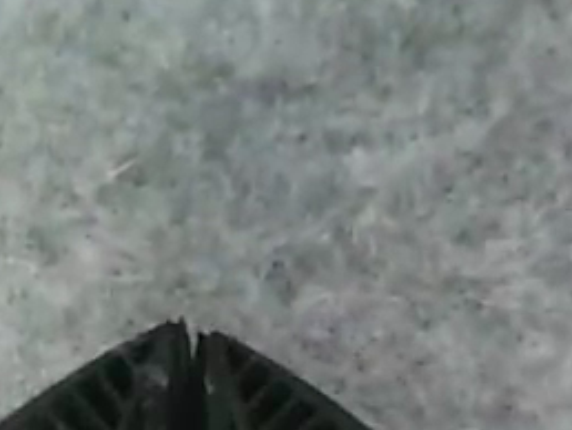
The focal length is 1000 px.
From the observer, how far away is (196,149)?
122 millimetres

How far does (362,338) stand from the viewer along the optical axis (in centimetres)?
13.0

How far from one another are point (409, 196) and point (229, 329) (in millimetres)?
28

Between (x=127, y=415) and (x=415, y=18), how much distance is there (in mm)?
57

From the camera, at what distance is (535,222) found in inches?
5.01

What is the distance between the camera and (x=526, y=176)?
0.126m

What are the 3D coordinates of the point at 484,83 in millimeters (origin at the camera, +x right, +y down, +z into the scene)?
(24, -16, 122)

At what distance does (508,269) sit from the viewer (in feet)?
0.422

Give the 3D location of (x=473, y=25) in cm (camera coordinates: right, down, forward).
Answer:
(2.2, -2.3, 12.0)

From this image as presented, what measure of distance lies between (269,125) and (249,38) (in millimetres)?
11

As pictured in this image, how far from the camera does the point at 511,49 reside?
0.122m

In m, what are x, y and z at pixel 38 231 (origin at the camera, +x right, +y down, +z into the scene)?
(-0.031, 0.002, 0.123)

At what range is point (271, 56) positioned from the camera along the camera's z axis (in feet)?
0.393

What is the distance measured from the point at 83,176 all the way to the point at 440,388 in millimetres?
54

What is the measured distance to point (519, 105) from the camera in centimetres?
12.3

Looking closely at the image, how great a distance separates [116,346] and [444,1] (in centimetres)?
5.9

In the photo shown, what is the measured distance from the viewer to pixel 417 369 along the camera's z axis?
131 mm
